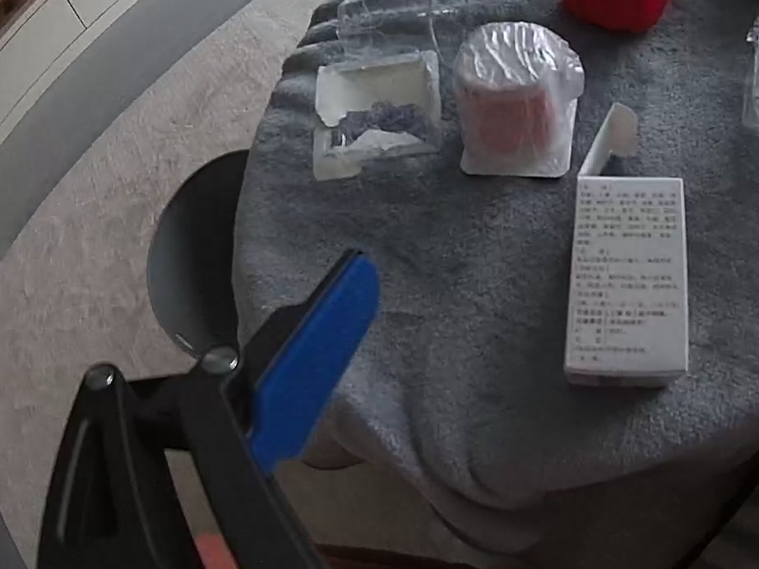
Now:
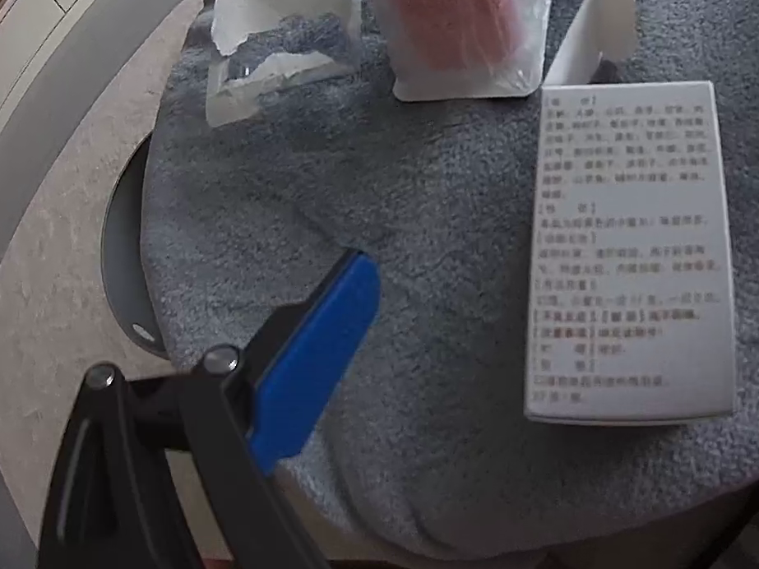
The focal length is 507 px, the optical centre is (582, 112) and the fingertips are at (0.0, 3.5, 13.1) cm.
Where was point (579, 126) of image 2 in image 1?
[600, 202]
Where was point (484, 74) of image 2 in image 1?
[531, 161]
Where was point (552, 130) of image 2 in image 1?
[583, 204]
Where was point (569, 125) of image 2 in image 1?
[594, 202]
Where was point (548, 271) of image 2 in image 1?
[581, 286]
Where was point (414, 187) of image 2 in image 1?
[481, 234]
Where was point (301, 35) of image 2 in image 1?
[381, 114]
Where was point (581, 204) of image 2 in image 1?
[601, 248]
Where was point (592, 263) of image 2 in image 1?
[606, 282]
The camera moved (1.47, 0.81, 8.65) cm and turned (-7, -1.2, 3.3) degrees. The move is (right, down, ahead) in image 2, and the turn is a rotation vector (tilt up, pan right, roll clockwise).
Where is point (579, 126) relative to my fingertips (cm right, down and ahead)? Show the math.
Match in image 1: (600, 202)
Lens distortion: small
Corrected for the turn = (600, 202) rotated by (7, 1.2, -3.3) degrees = (614, 138)
Parallax in x = 614 − 579 = 35 px
Pixels from centre = 614 − 582 = 32 px
Depth = (focal length × move right − pixels from centre × move ahead) / parallax = (507 × 1.47 − 32 × 8.65) / 35 = (745.29 − 276.8) / 35 = 468.49 / 35 = 13.4 cm
Right of the camera = (x − centre x) × depth / focal length = (579 − 582) × 13.4 / 507 = -0.1 cm
Down from the camera = (y − centre y) × depth / focal length = (126 − 112) × 13.4 / 507 = 0.4 cm
Offset = (right, down, depth) − fingertips = (-0.1, 0.4, 13.4) − (0.0, 3.5, 13.1) = (-0.1, -3.1, 0.3) cm
Between the fingers? no
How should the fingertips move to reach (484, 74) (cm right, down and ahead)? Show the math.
Match in image 1: (531, 161)
Lens distortion: small
Corrected for the turn = (531, 161) rotated by (7, 1.2, -3.3) degrees = (543, 101)
Parallax in x = 543 − 484 = 59 px
Pixels from centre = 543 − 582 = -39 px
Depth = (focal length × move right − pixels from centre × move ahead) / parallax = (507 × 1.47 − (-39) × 8.65) / 59 = (745.29 − (-337.35)) / 59 = 1082.64 / 59 = 18.3 cm
Right of the camera = (x − centre x) × depth / focal length = (484 − 582) × 18.3 / 507 = -3.5 cm
Down from the camera = (y − centre y) × depth / focal length = (74 − 112) × 18.3 / 507 = -1.4 cm
Offset = (right, down, depth) − fingertips = (-3.5, -1.4, 18.3) − (0.0, 3.5, 13.1) = (-3.5, -4.9, 5.2) cm
Between the fingers? no
